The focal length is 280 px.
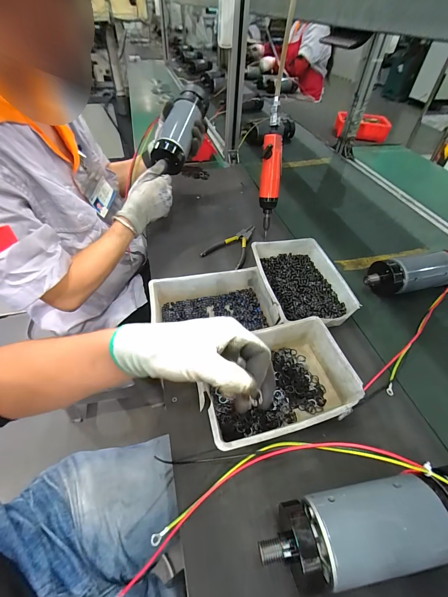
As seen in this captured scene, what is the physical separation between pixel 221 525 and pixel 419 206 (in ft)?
3.117

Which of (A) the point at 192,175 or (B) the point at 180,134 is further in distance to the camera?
(A) the point at 192,175

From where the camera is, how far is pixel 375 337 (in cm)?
48.2

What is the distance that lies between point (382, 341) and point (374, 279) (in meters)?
0.135

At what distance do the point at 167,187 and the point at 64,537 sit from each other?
0.598 m

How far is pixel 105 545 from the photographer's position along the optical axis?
0.397 m

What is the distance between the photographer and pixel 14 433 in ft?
3.344

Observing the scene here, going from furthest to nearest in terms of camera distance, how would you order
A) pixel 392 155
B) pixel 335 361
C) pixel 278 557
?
pixel 392 155
pixel 335 361
pixel 278 557

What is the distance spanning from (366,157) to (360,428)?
1.258m

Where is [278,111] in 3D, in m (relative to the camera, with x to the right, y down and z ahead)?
(0.110, -0.377, 0.557)

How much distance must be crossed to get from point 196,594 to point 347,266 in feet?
1.969

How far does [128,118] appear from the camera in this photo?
229.6 cm

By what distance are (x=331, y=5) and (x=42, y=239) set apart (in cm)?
61.3

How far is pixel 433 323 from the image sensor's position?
516mm

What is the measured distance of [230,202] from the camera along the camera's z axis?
31.36 inches

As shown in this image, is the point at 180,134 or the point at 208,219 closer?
the point at 180,134

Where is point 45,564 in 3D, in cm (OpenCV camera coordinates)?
(-21.8, 32.4, 33.8)

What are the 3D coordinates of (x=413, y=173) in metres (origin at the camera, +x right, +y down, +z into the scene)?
(0.848, -0.557, 1.236)

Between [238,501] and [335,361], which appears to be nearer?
[238,501]

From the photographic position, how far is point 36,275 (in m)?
0.429

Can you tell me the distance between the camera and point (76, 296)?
50.7 cm

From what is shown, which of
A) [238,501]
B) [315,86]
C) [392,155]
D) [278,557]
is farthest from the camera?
[315,86]

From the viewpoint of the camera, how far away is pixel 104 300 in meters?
0.664
